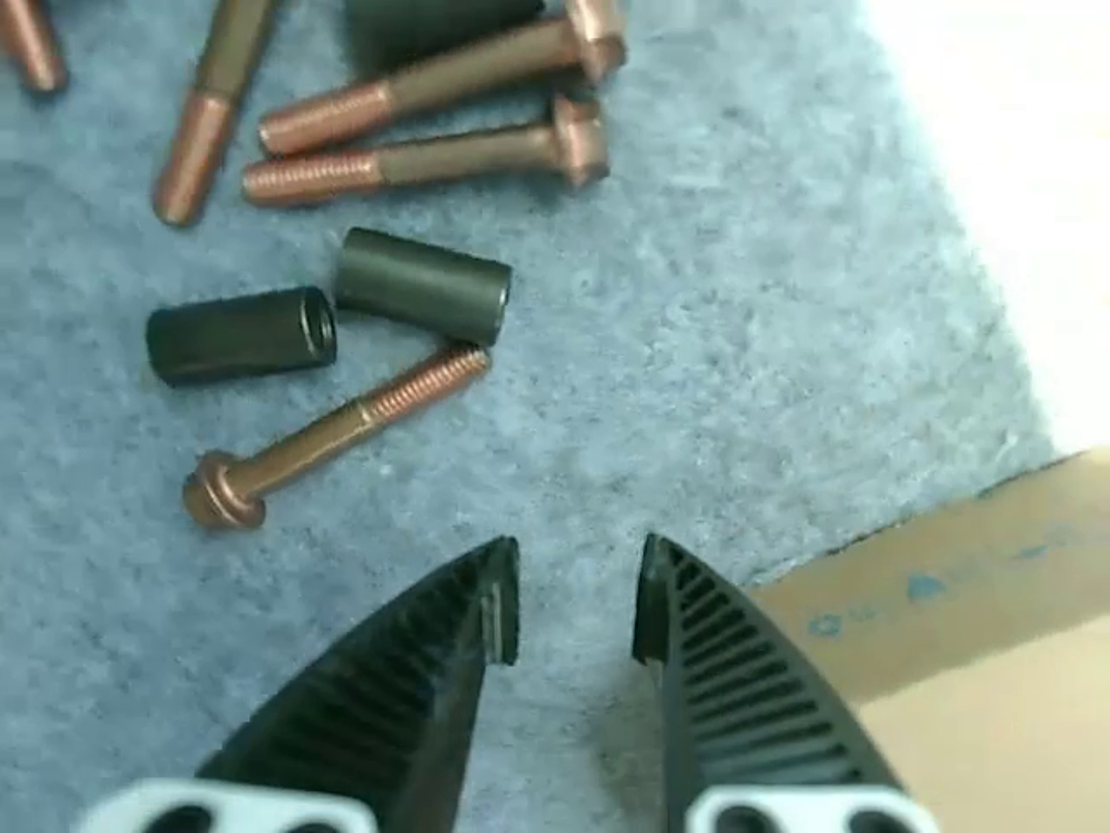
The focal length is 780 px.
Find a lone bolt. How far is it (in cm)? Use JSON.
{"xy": [332, 443], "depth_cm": 17.7}
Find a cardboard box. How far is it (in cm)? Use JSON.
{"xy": [972, 644], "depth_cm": 15.3}
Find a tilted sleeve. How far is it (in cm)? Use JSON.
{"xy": [425, 283], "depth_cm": 15.9}
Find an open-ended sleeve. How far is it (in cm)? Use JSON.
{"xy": [245, 335], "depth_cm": 16.1}
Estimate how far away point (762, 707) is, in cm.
9.0
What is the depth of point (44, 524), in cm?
19.0
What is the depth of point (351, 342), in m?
0.177
